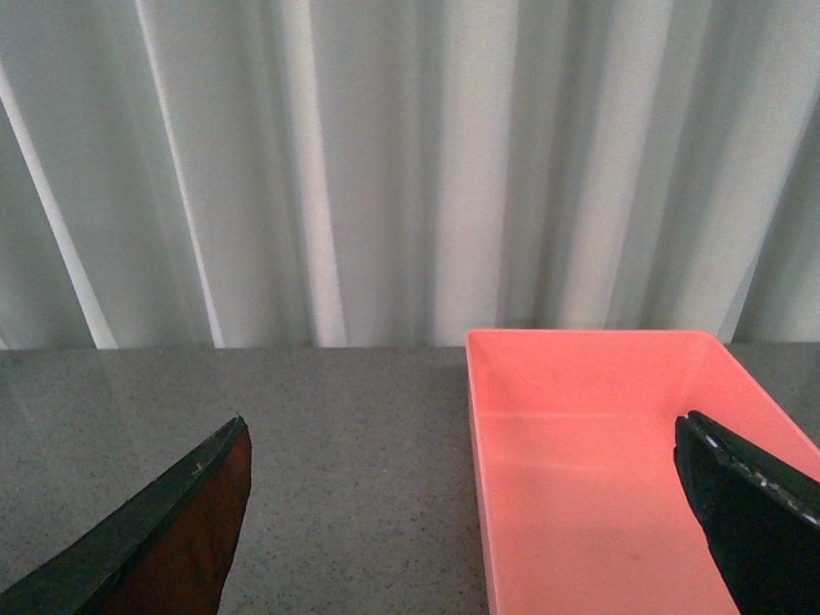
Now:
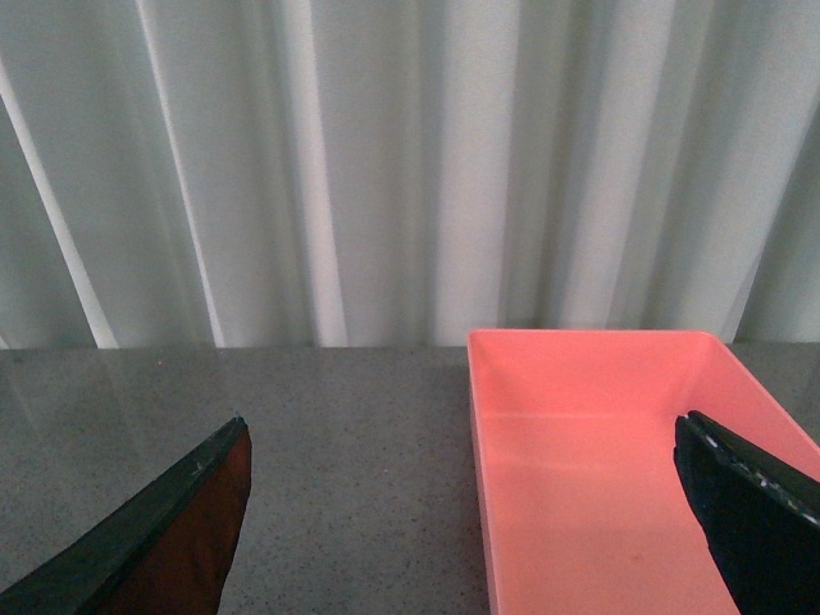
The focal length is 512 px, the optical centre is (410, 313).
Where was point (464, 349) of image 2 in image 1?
[463, 349]
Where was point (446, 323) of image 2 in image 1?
[445, 323]
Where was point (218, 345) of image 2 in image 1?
[217, 345]
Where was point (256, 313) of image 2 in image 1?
[256, 313]
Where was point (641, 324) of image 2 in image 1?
[639, 324]
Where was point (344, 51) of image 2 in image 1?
[342, 52]
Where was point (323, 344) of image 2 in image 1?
[322, 344]
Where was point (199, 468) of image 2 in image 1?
on the gripper
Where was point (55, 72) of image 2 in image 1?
[55, 73]
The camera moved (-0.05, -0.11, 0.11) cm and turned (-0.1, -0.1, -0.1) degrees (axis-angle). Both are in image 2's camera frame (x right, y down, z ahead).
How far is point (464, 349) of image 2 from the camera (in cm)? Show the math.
Match in image 1: (463, 349)
Lens distortion: small
With the camera's turn undone = (463, 349) rotated by (0.1, 0.1, 0.1) degrees = (464, 348)
Parallax in y = 348 − 349 = -1 px, too small to triangulate
Depth ≈ 65.8 cm
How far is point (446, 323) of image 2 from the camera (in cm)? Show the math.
Match in image 1: (445, 323)
Lens distortion: small
With the camera's turn undone = (445, 323) rotated by (0.1, 0.1, 0.1) degrees = (446, 322)
Parallax in y = 322 − 323 = -1 px, too small to triangulate
Depth ≈ 66.4 cm
